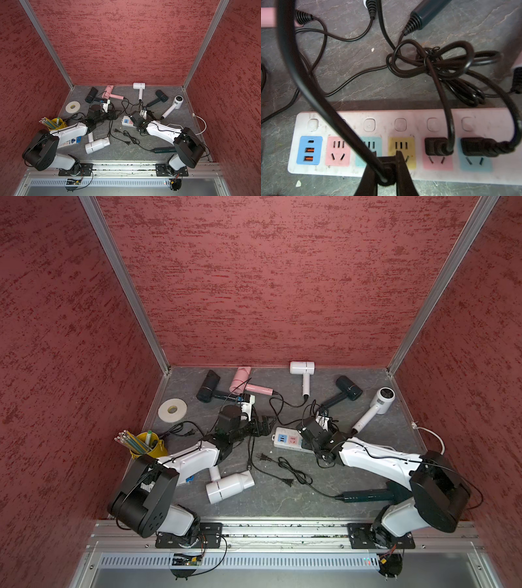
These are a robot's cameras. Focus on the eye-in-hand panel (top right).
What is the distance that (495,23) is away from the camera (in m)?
0.199

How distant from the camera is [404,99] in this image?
0.603 ft

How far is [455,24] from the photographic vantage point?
20.5 cm

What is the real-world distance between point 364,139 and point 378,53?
0.143m

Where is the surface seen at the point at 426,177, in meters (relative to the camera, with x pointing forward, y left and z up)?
(0.133, -0.041, -0.086)

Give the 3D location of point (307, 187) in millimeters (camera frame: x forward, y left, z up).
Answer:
(167, 129, -128)

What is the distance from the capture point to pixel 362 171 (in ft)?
0.456

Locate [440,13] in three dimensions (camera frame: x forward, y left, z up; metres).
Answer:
(0.213, -0.093, 0.149)

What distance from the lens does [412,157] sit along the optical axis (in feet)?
0.451

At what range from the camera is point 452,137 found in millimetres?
90

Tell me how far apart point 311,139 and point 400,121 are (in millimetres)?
128

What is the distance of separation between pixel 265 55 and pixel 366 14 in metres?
0.234

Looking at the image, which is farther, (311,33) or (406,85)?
(311,33)

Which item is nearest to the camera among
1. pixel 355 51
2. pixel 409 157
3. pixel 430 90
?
pixel 409 157

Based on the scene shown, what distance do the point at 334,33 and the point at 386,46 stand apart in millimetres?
115

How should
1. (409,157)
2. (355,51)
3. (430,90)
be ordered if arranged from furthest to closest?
(355,51), (430,90), (409,157)

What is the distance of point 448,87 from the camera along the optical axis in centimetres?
17.4

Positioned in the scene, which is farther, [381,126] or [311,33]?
[311,33]

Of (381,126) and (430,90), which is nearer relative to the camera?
(381,126)

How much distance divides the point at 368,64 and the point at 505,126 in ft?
0.688

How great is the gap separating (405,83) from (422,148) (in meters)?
0.096

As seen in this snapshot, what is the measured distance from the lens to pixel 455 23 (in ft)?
0.676

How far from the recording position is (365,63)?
204 millimetres
